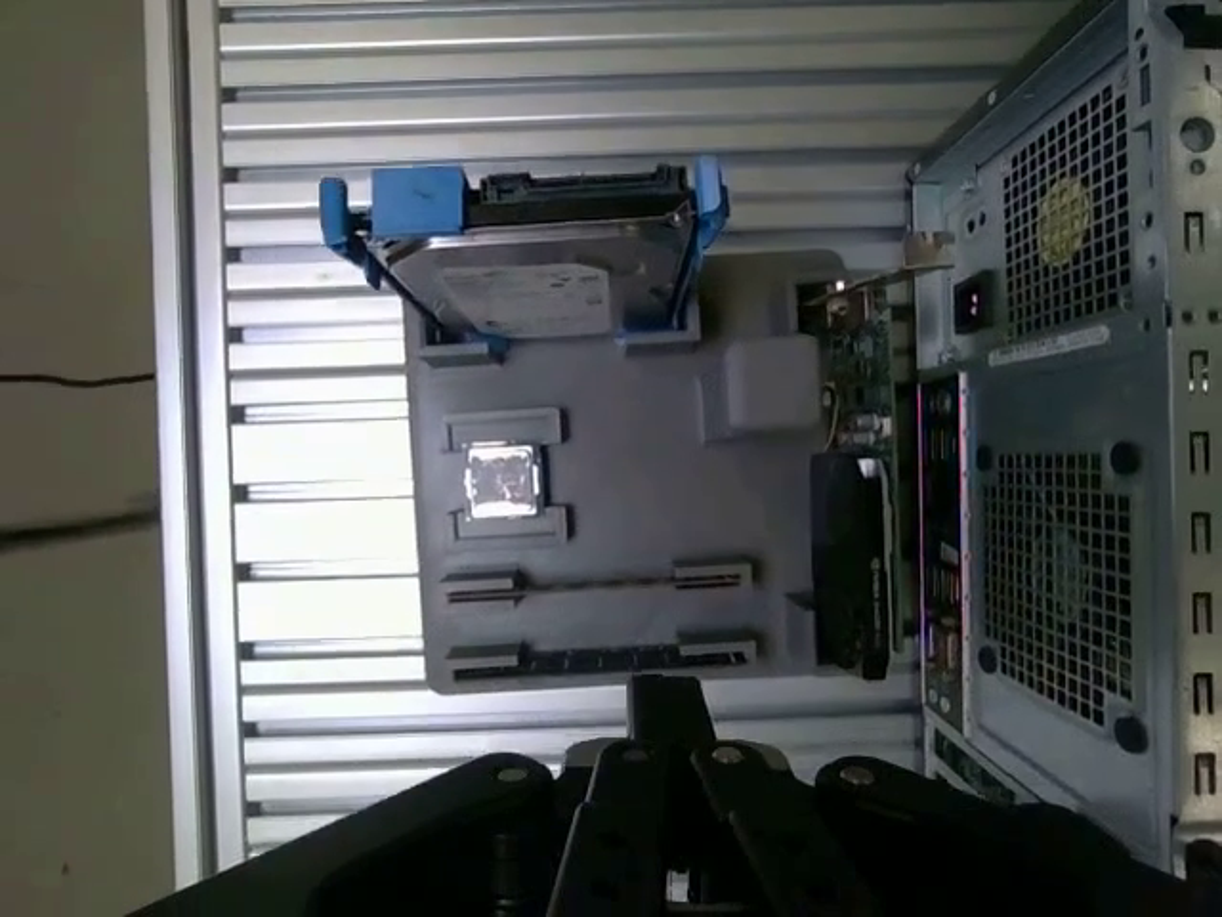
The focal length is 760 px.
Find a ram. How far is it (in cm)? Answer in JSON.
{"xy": [602, 658], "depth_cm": 36.4}
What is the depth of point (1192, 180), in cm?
20.3
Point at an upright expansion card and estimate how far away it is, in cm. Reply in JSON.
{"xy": [856, 499], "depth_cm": 30.0}
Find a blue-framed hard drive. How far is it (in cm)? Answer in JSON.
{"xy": [526, 266], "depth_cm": 24.6}
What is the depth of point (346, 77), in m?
0.37
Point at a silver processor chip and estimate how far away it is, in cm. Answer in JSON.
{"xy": [501, 478], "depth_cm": 35.3}
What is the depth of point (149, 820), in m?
1.17
